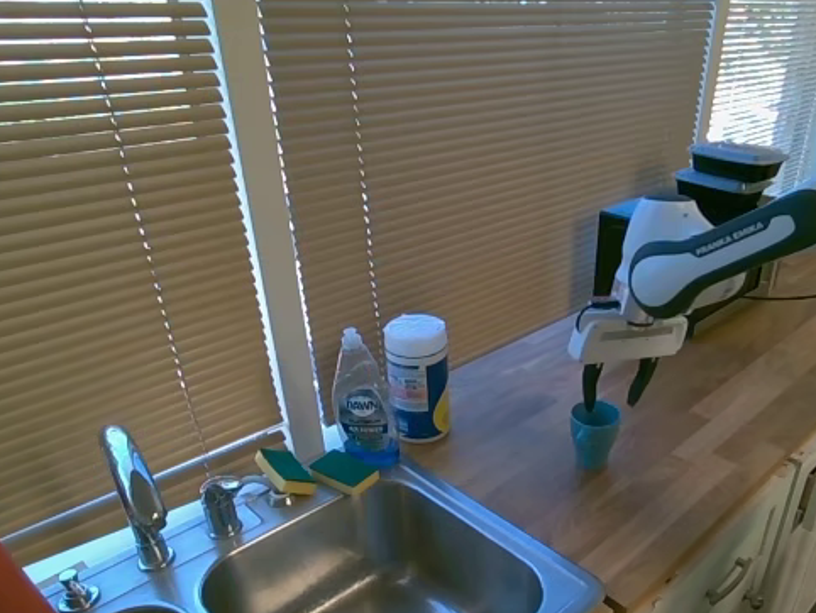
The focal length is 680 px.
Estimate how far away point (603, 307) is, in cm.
100.4
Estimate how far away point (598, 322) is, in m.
0.999
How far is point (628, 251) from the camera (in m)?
0.969
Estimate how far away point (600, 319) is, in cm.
100.0
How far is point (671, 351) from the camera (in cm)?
109.0
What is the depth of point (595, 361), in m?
1.038
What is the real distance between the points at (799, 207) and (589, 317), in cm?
33.8
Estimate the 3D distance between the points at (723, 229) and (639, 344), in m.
0.292
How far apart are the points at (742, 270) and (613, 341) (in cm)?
27.1
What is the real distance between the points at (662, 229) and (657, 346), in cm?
20.8
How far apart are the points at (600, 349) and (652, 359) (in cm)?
11.8
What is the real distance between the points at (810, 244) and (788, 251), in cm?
2.2
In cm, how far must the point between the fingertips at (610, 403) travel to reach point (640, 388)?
5.5
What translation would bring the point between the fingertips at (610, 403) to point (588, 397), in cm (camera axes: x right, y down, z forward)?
-4.2, -1.1, -3.4
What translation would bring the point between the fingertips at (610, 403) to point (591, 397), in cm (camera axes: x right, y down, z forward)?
-3.8, -1.1, -4.2
